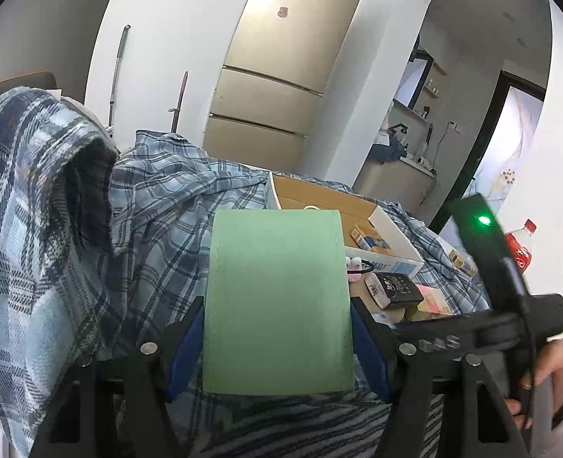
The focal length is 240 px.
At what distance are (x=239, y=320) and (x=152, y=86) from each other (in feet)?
5.55

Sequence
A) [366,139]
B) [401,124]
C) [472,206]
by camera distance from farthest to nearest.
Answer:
[401,124]
[366,139]
[472,206]

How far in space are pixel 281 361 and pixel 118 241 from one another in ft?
0.51

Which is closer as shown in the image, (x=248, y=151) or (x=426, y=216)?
(x=248, y=151)

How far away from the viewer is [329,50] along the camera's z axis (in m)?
0.95

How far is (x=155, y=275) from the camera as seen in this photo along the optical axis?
7.51 inches

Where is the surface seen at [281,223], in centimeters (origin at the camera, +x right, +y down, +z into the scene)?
(0.0, -0.3, 12.9)

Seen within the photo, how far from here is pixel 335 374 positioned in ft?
0.31

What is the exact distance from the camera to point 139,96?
4.001 ft

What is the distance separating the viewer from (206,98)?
4.547 feet

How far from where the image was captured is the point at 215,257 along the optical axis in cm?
11.8

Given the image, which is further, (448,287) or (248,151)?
(248,151)

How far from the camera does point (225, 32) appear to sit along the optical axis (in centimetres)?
113.4

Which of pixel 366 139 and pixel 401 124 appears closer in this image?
pixel 366 139

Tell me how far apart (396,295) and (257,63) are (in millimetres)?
1120

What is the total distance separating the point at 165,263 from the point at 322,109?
1707 millimetres

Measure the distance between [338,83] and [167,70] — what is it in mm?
1147

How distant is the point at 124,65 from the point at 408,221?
1.77 metres

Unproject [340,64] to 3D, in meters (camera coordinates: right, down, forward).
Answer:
(0.428, -1.183, 1.401)

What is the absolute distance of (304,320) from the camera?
0.348 feet

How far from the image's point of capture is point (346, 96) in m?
1.34

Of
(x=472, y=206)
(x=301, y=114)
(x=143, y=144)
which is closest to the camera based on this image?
(x=472, y=206)

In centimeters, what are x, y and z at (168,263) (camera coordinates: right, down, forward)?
(-11.3, 3.4, 22.1)
